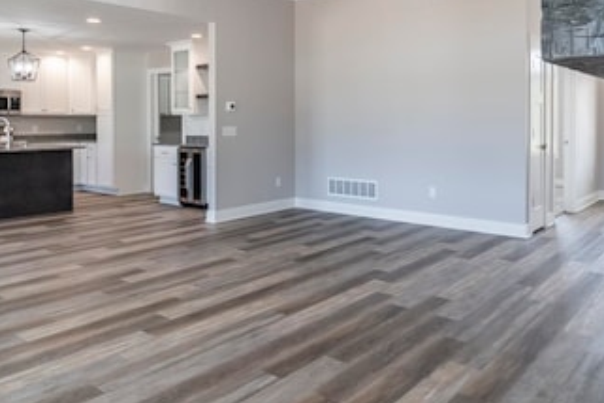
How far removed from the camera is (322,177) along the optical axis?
7053 millimetres

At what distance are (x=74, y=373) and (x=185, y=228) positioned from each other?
3.44 m

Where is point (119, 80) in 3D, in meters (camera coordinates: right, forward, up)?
(-3.17, 8.96, 2.18)

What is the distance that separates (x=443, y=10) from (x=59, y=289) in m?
4.66

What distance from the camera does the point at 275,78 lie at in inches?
271

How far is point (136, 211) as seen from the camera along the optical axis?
7486mm

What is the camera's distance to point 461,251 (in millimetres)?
4865

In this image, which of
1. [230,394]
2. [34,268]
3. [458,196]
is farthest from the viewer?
[458,196]

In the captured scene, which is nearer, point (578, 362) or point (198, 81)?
point (578, 362)

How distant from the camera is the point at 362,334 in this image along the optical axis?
10.3ft

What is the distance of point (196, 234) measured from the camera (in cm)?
586

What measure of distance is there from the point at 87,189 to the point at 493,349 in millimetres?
8719

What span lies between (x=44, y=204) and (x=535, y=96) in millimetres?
6451

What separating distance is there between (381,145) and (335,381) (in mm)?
4100

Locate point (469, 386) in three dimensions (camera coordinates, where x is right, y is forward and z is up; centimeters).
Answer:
(82, 256, -87)

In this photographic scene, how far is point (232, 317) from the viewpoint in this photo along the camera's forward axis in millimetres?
3454

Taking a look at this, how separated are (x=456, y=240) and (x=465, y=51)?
207 centimetres

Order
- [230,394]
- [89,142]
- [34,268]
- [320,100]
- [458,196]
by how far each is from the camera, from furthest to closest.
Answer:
1. [89,142]
2. [320,100]
3. [458,196]
4. [34,268]
5. [230,394]

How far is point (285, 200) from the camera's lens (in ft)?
23.8

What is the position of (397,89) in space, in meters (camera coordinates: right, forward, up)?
(1.20, 6.04, 1.39)

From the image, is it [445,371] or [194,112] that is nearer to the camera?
[445,371]

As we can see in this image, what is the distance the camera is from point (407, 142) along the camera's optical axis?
19.9ft

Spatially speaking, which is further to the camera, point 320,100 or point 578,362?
point 320,100
